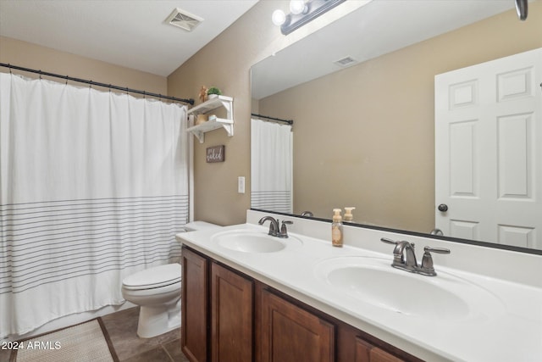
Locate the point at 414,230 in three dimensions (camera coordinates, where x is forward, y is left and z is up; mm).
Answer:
(1070, -596, -204)

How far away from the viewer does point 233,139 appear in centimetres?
209

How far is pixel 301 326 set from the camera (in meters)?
0.82

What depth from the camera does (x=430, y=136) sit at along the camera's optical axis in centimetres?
104

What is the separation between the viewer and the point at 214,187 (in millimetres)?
2346

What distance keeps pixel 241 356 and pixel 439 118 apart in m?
1.26

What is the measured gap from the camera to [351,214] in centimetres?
129

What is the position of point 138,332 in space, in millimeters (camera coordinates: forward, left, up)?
(1922, 988, -1130)

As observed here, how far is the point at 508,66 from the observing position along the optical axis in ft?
2.83

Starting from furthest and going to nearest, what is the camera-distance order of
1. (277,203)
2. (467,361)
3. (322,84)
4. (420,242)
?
1. (277,203)
2. (322,84)
3. (420,242)
4. (467,361)

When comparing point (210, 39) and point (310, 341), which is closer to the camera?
point (310, 341)

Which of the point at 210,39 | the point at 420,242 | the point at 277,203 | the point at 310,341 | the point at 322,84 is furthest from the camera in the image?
the point at 210,39

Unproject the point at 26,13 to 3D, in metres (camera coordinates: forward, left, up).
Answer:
(1.90, 1.80, 1.24)

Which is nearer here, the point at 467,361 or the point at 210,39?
the point at 467,361

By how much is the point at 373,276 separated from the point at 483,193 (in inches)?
19.4

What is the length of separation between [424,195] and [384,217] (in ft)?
0.64

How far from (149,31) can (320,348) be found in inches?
98.9

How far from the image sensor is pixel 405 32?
1125 mm

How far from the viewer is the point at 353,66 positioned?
4.28 feet

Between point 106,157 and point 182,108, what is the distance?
858mm

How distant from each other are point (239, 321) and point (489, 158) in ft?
3.74

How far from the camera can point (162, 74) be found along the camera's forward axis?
301 cm

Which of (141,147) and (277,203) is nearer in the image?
(277,203)
